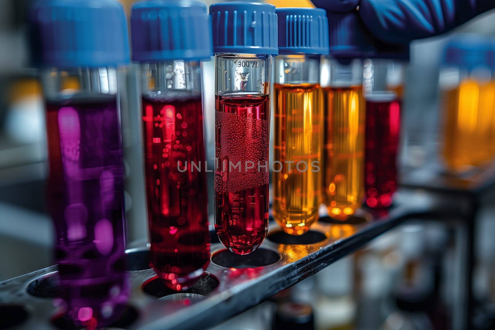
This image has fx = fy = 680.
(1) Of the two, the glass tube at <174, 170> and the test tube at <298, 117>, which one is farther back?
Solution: test tube
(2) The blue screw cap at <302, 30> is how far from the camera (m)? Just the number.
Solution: 0.262
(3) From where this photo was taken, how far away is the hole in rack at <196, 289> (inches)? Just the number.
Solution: 9.8
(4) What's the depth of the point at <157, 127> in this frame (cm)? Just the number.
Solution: 23.3
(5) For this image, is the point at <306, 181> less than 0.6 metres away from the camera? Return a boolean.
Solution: true
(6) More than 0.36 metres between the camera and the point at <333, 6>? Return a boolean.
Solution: false
